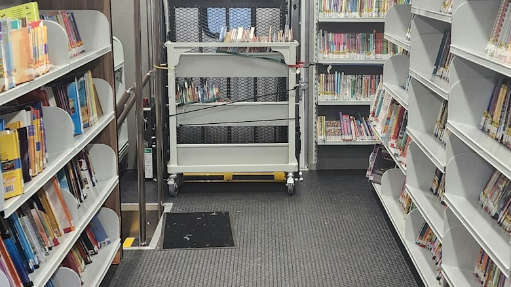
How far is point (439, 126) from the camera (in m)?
4.336
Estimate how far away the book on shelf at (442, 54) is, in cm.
429.7
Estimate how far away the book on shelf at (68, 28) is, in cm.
409.0
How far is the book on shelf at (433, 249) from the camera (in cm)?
427.0
